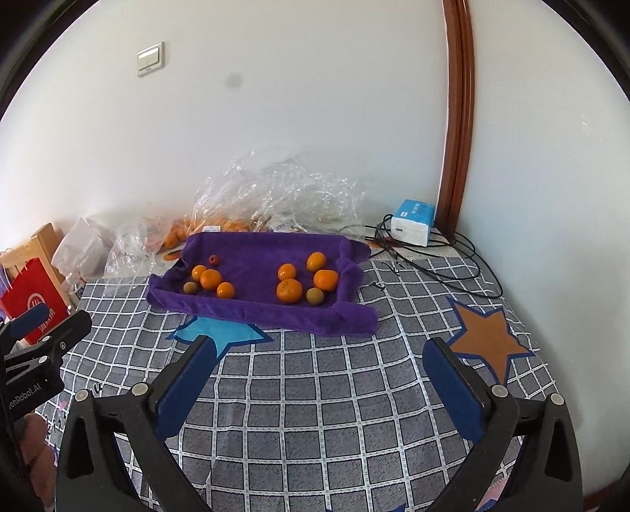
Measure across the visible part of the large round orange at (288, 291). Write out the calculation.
True span ≈ 4.0 cm
Opposite edges: (276, 291), (302, 291)
Span in the image = 302 - 276 = 26 px
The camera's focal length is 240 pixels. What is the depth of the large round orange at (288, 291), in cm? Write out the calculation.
Depth = focal length · true span / span in the image = 240 · 4.0 / 26 = 36.9 cm
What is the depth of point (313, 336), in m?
0.334
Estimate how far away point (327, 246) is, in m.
0.481
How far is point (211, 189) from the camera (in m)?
0.528
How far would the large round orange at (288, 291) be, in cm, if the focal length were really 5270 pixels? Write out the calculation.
Depth = focal length · true span / span in the image = 5270 · 4.0 / 26 = 810.8 cm
